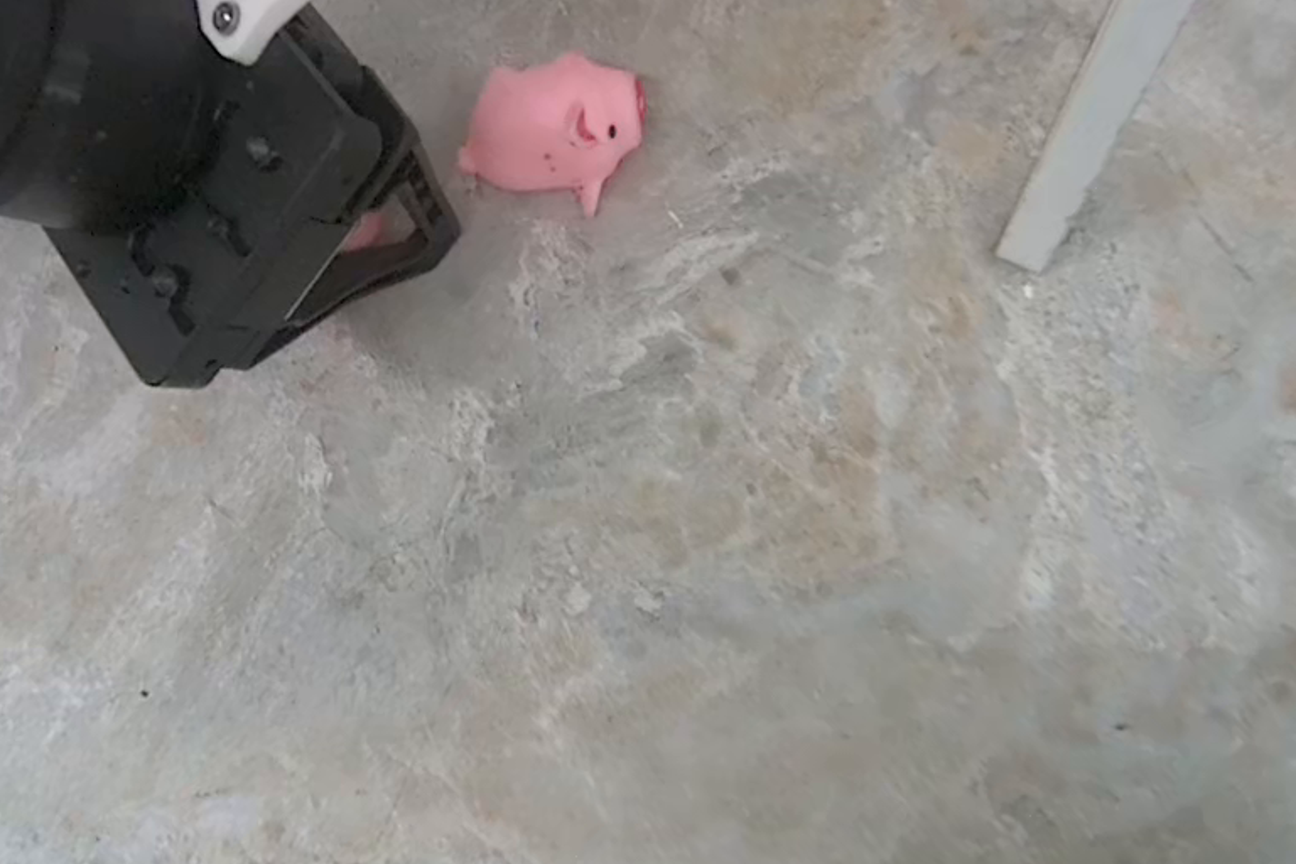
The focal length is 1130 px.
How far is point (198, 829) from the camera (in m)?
0.256
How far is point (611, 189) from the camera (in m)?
0.312
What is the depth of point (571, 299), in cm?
30.0
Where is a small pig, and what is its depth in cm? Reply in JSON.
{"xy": [556, 120], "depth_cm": 29.2}
